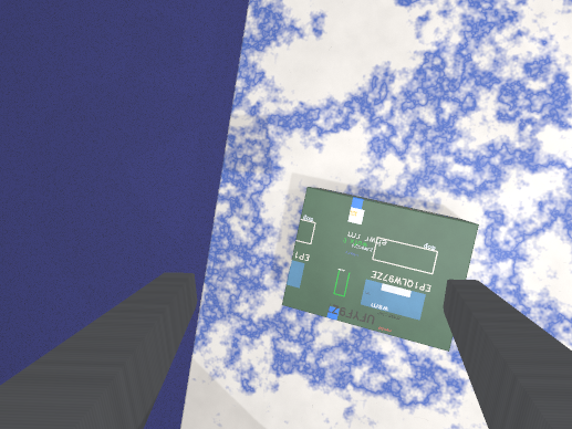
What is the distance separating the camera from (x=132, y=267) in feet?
5.194

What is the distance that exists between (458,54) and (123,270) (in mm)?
1518

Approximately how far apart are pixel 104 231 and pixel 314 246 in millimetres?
1462

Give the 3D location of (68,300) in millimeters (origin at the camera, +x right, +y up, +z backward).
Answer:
(-887, -347, -1666)

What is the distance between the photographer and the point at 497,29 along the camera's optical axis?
36.8 centimetres

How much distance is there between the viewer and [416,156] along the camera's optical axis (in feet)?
1.298

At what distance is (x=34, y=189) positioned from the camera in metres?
1.679

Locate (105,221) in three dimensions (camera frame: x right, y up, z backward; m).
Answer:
(-0.719, -0.025, -1.603)

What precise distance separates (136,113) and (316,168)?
1328mm

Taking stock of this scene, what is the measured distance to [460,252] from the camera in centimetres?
32.1

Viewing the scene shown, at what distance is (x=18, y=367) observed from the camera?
1.744 metres

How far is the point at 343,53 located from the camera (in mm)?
409

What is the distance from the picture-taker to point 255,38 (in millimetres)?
433
